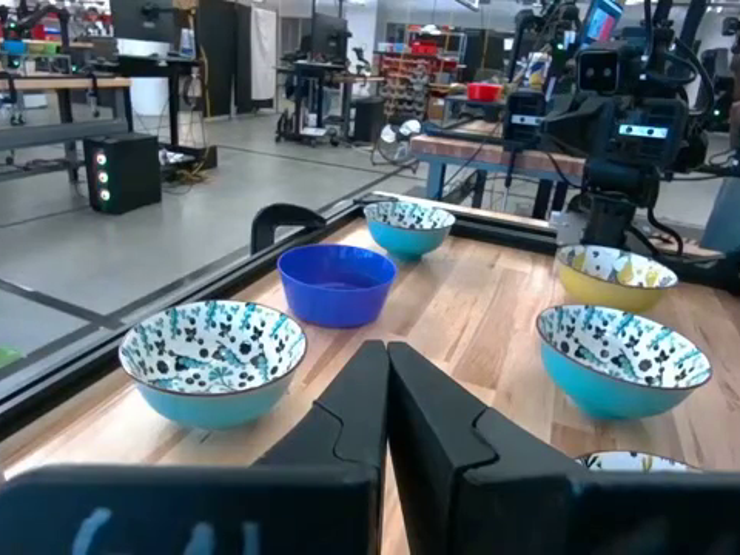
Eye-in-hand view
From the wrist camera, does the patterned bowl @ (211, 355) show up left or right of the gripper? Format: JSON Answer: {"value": "left"}
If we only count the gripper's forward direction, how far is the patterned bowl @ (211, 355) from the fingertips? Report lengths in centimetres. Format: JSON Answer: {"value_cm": 24.1}
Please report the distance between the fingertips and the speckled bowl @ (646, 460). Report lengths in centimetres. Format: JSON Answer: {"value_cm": 25.9}
